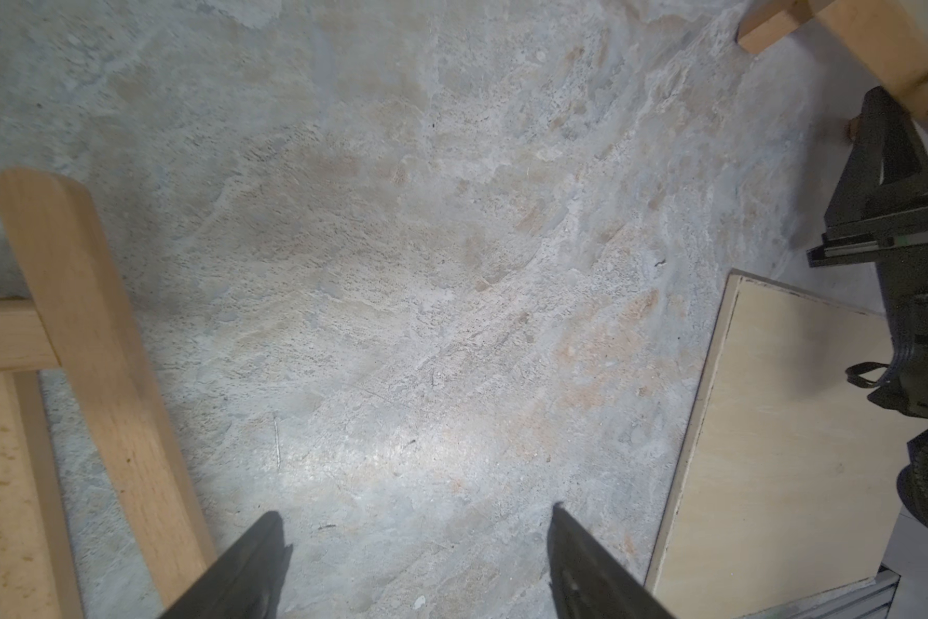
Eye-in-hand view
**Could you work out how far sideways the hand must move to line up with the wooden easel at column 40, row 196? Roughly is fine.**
108 mm left

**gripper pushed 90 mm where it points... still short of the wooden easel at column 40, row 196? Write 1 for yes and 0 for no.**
0

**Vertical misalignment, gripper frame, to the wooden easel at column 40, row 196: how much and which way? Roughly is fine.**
74 mm up

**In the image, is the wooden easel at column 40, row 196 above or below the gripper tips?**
above

